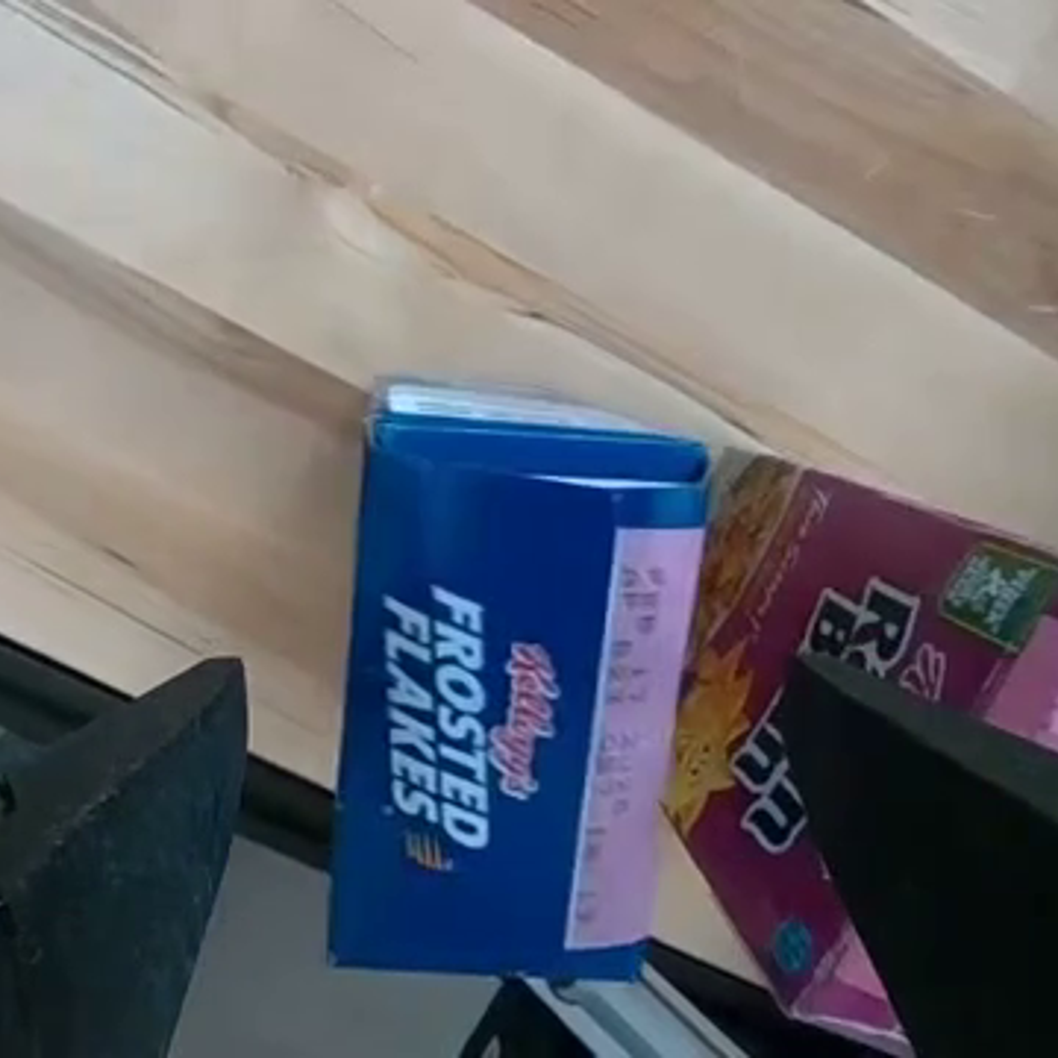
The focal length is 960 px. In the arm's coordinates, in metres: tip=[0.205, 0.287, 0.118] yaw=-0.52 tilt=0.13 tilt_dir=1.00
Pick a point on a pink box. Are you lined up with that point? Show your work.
Pink box: pixel (830, 577)
Going straight down, the gripper lands at: (518, 652)
Gap right in the image ≈ 0.058 m
Gap up in the image ≈ -0.003 m
Image right, in the arm's axes = (cos(yaw), sin(yaw)) = (cos(-0.52), sin(-0.52)) = (0.868, -0.497)
Image up, in the arm's axes = (-sin(yaw), cos(yaw)) = (0.497, 0.868)
Move = gap right × image right + gap up × image up = 0.058 × (0.868, -0.497) + (-0.003) × (0.497, 0.868) = (0.049, -0.031) m
Goal = tip + move = (0.205, 0.287) + (0.049, -0.031) = (0.254, 0.256) m
Length of the move = √(0.049² + (-0.031)²) = 0.058 m
Lined up (within 0.02 m)? 0.058 ≥ 0.02, so no
